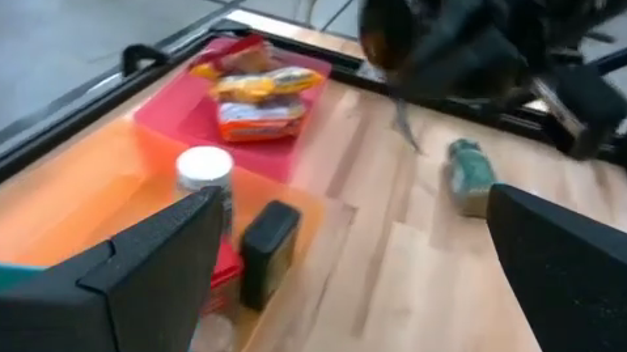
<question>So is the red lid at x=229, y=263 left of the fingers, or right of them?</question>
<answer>left</answer>
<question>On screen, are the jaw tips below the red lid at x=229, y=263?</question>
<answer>no</answer>
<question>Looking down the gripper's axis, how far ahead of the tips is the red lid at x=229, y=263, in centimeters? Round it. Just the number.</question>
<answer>16</answer>
